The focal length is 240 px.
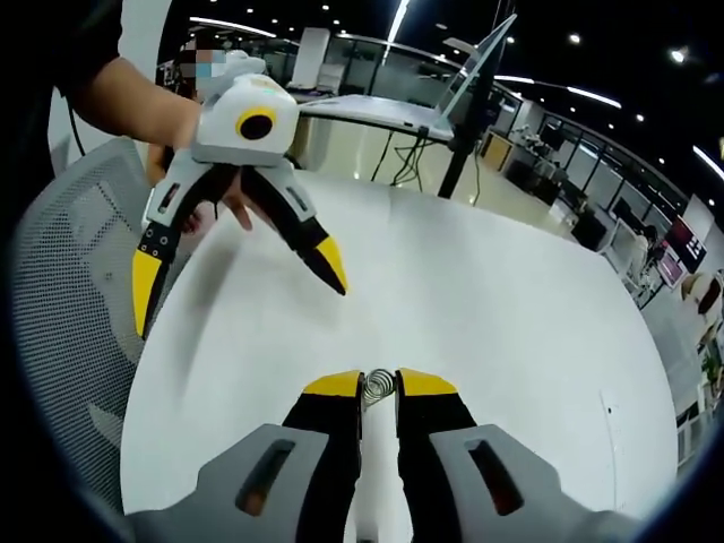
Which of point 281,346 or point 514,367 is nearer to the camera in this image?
point 281,346

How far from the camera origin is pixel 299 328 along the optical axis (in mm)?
203

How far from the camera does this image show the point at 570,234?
124.84 inches

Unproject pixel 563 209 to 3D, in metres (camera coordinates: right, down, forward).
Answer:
(3.818, -1.139, 3.529)

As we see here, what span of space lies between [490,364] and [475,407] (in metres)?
0.06

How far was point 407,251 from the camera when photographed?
0.32 metres

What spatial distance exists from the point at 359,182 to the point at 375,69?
509.5cm

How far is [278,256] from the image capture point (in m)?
0.26

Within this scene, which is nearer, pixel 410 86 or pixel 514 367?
pixel 514 367

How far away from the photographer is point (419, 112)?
0.40m

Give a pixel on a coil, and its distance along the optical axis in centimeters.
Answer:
(378, 385), 11.5 centimeters

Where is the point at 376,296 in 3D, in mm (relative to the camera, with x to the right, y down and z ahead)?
(5, 31, 251)

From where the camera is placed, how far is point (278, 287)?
230 millimetres

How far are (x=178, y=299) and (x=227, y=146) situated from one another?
166 millimetres

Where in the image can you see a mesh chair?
[68, 282]

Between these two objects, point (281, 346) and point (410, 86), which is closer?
point (281, 346)

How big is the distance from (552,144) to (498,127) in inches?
55.25

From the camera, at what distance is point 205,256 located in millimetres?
232

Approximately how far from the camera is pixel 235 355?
167mm
